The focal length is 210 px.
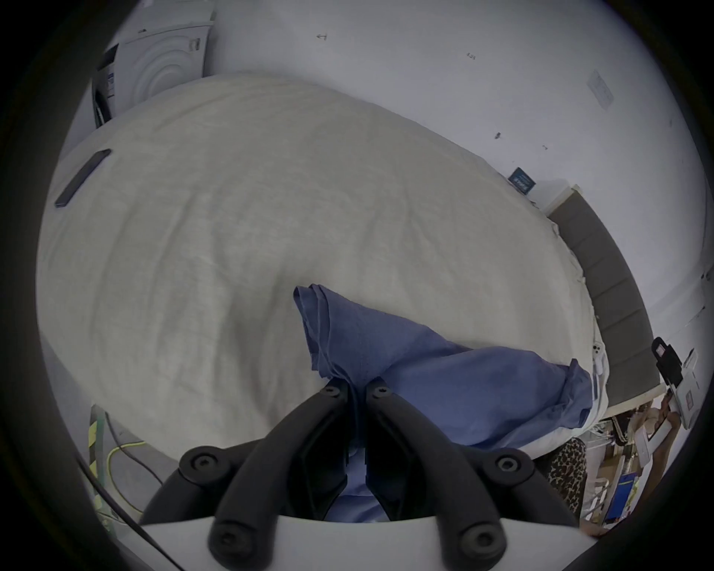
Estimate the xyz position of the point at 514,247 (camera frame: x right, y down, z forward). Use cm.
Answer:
(39.5, -9.7, 43.0)

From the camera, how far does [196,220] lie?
187mm

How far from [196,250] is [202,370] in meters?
0.120

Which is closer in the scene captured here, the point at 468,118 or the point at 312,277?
the point at 312,277

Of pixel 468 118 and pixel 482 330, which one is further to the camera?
pixel 468 118

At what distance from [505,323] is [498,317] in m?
0.020

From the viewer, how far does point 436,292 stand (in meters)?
0.261

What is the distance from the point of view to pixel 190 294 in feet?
0.509

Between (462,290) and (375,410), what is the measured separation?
25.6cm

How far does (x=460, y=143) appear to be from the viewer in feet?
2.774

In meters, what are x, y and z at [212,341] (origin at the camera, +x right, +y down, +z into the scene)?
(-0.122, 0.047, 0.147)

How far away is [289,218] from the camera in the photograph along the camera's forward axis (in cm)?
23.2

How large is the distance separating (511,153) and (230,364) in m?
1.387

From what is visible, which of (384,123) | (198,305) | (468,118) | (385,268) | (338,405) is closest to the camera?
(338,405)

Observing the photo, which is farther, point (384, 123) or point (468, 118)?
point (468, 118)

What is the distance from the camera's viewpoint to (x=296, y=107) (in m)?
0.405

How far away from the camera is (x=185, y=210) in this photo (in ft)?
0.610

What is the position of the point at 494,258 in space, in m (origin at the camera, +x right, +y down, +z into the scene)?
(0.273, -0.054, 0.361)

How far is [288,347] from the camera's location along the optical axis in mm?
170

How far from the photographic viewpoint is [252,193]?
0.230 metres

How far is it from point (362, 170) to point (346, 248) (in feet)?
0.587

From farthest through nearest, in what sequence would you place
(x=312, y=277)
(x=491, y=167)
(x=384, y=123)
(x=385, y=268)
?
(x=491, y=167) > (x=384, y=123) > (x=385, y=268) > (x=312, y=277)

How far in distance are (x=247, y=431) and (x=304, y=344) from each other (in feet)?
0.301
